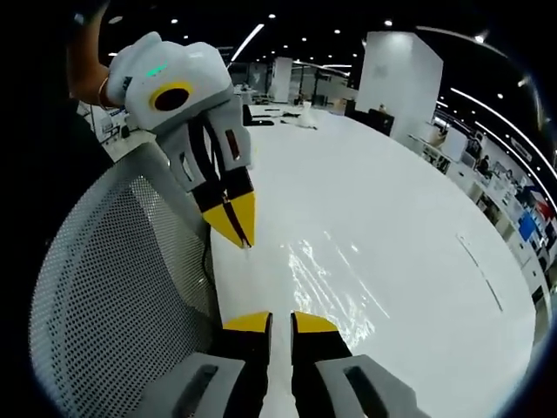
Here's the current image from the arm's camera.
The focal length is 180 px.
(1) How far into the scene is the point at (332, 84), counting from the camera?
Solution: 426 cm.
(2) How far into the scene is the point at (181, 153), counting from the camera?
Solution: 13 cm.
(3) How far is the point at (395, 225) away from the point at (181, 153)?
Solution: 39 cm.
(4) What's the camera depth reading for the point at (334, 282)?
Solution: 23 cm.
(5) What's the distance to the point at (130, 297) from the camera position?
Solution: 11 cm.
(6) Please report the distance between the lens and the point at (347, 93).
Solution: 405 cm.
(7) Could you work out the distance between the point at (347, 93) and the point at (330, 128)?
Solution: 477 cm.
